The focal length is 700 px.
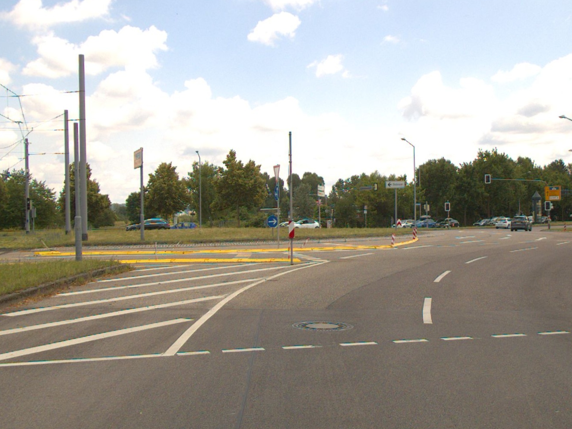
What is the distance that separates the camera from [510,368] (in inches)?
273

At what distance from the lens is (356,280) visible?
1601 cm

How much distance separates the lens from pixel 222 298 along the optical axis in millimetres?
12589

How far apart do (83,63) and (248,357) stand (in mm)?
29693

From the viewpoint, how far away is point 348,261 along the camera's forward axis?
21.4m

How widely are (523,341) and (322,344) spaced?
248 centimetres

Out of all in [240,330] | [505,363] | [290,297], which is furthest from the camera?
[290,297]

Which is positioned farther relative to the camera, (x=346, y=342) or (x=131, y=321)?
(x=131, y=321)

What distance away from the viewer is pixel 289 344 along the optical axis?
8132 mm

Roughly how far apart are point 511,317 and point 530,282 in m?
5.47

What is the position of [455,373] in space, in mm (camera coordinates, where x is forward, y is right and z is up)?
(6648, 1634, -1470)

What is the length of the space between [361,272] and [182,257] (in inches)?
296

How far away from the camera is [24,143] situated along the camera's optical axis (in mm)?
66853

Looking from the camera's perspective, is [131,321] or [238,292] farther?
[238,292]

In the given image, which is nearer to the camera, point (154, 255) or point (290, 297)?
point (290, 297)

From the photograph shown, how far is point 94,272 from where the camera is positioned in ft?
52.1

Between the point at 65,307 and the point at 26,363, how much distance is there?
13.8ft

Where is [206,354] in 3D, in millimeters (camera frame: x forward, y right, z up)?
(7611, -855, -1441)

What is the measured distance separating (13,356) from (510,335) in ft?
19.2

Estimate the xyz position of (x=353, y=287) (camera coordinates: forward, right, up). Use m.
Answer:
(14.38, 1.40, -1.45)

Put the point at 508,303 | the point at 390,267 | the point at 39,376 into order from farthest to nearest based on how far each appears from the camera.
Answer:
the point at 390,267, the point at 508,303, the point at 39,376

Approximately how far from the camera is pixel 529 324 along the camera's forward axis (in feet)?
31.8

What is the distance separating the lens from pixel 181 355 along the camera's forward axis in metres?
7.51
